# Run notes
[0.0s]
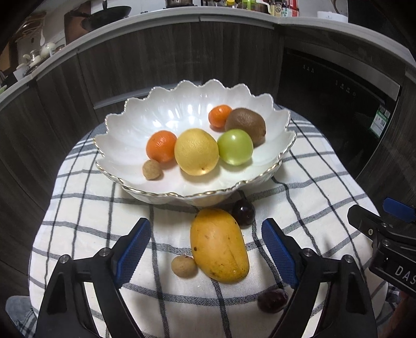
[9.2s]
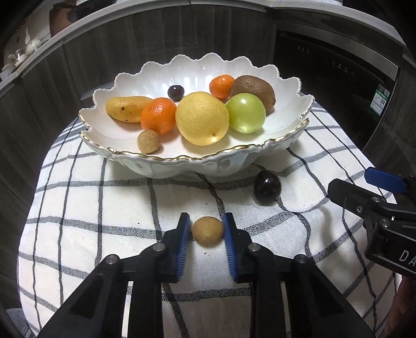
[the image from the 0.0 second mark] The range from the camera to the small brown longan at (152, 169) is 189 mm.
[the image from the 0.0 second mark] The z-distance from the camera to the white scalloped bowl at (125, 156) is 215 mm.
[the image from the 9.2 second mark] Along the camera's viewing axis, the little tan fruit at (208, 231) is 107 mm out.
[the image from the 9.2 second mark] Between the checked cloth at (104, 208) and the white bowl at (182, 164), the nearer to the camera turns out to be the white bowl.
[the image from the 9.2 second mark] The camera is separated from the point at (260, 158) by 168 mm.
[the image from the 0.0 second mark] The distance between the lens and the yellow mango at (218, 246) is 123 mm.
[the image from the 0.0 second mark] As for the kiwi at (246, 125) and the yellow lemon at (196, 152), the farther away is the kiwi.
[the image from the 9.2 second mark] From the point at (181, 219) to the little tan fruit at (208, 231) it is 21 mm.
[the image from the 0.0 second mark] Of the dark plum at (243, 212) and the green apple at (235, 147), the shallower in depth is the dark plum.
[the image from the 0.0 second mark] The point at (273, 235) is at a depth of 90 mm.
